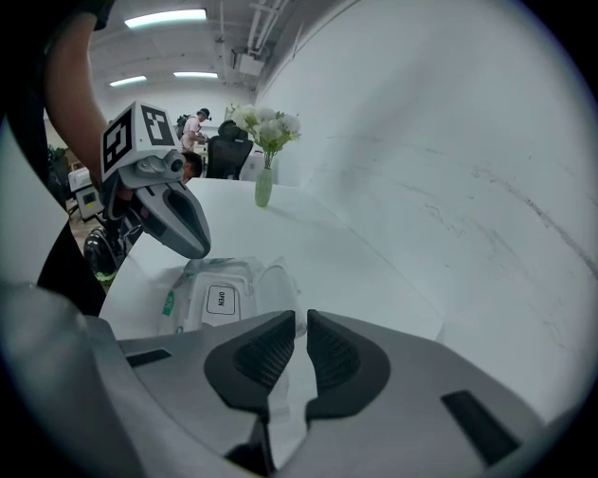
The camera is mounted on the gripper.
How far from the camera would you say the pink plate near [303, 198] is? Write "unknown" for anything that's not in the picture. unknown
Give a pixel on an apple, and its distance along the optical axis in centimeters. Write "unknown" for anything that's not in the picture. unknown
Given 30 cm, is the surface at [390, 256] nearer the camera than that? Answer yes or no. No.
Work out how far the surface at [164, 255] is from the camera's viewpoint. Approximately 21.7 cm.
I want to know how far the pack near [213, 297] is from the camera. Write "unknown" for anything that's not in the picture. Approximately 14.3 cm.
